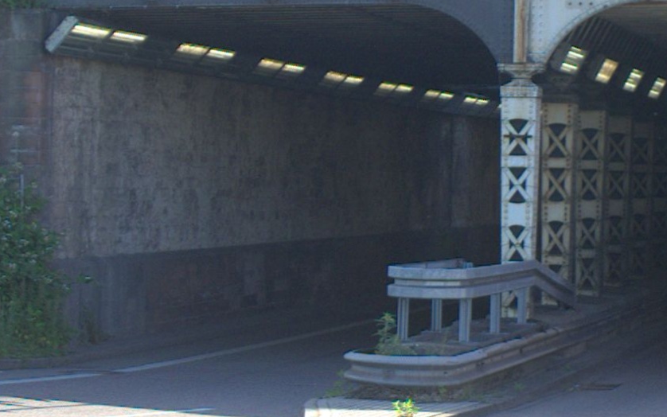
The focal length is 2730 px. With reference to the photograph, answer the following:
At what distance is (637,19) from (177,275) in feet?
25.1

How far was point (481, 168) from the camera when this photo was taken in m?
64.7

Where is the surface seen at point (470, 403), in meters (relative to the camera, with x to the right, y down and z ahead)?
(1.33, 1.89, 26.61)

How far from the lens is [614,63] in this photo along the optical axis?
3815cm

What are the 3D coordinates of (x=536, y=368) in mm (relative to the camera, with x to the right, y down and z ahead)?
(2264, 1777, 30460)

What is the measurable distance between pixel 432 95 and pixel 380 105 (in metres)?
3.06

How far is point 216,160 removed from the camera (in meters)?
42.1

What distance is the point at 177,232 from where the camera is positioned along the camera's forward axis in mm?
40077

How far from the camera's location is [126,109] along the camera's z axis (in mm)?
37542

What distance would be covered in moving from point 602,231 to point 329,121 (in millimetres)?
9710

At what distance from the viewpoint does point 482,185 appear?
65099 mm

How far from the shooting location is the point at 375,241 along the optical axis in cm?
5287

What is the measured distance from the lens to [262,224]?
147 feet

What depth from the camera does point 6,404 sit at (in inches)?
1024

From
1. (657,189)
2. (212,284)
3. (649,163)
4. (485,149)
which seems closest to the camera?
(212,284)

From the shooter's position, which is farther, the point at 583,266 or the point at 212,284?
the point at 212,284

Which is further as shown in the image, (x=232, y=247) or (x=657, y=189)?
(x=657, y=189)

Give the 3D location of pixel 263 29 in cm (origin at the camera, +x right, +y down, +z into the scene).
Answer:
(-101, -255, 3906)

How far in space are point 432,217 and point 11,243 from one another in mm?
26239

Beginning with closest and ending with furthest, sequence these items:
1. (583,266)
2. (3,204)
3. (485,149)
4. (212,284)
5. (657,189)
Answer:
(3,204)
(583,266)
(212,284)
(657,189)
(485,149)

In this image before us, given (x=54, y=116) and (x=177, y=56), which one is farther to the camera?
(x=177, y=56)

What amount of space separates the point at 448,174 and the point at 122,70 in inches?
943

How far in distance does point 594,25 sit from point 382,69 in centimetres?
1594
